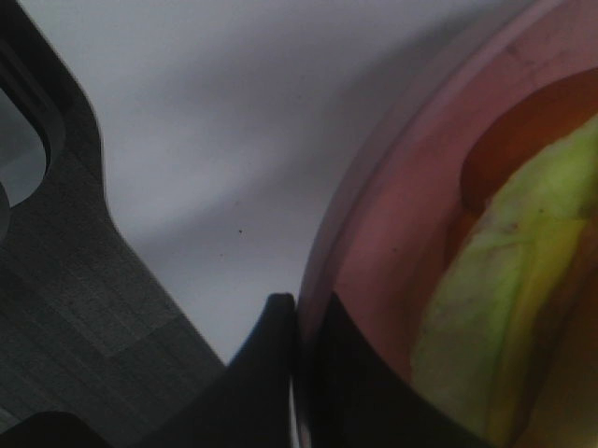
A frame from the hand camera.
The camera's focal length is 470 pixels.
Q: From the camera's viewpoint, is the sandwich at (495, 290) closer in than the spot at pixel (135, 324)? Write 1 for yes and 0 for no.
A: 1
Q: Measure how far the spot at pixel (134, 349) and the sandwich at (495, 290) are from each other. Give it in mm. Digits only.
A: 1119
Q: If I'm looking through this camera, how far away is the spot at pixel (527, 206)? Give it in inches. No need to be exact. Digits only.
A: 4
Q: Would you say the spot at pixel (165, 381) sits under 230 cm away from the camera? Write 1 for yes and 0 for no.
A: 1
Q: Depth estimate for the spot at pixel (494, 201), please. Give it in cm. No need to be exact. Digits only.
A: 11
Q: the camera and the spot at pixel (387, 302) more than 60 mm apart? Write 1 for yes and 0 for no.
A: 1
